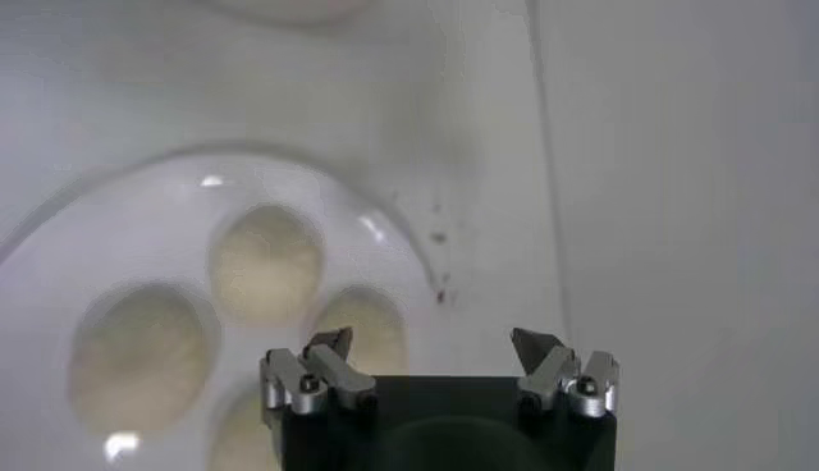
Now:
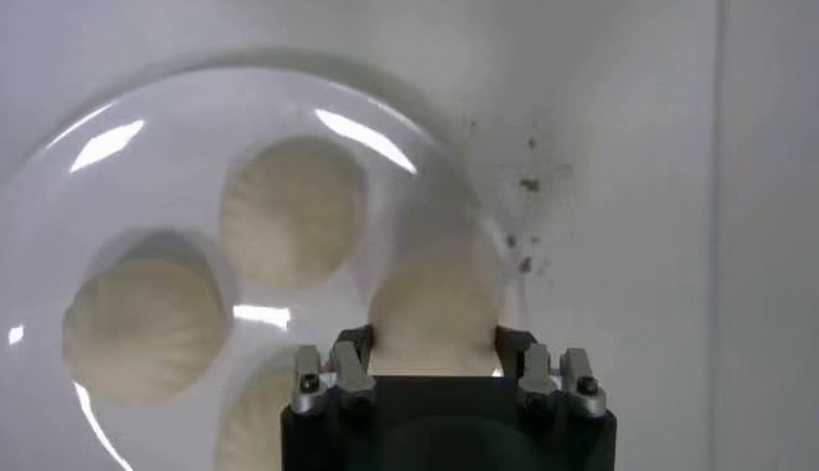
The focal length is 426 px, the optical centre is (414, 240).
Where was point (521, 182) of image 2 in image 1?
[432, 235]
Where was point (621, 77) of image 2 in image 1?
[491, 161]
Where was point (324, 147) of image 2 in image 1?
[288, 213]
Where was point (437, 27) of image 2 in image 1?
[364, 126]
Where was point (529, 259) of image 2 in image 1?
[443, 291]
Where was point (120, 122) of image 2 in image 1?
[118, 196]
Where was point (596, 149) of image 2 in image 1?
[481, 210]
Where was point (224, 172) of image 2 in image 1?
[206, 234]
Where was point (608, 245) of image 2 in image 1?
[497, 279]
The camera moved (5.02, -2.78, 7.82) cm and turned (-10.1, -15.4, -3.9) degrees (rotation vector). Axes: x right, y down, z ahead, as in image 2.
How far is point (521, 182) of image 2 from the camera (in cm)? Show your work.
Match in image 1: (432, 235)
Lens distortion: small
Without the rotation = (432, 235) rotated by (10.1, 15.4, 3.9) degrees = (556, 162)
Parallax in x = 556 - 521 = 35 px
Pixels from centre = 556 - 414 = 142 px
Depth = (focal length * move right - pixels from centre * move ahead) / parallax = (426 * 5.02 - 142 * 7.82) / 35 = (2138.52 - 1110.44) / 35 = 1028.08 / 35 = 29.4 cm
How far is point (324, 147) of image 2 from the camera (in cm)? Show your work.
Match in image 1: (288, 213)
Lens distortion: small
Without the rotation = (288, 213) rotated by (10.1, 15.4, 3.9) degrees = (409, 134)
Parallax in x = 409 - 324 = 85 px
Pixels from centre = 409 - 414 = -5 px
Depth = (focal length * move right - pixels from centre * move ahead) / parallax = (426 * 5.02 - (-5) * 7.82) / 85 = (2138.52 - (-39.1)) / 85 = 2177.62 / 85 = 25.6 cm
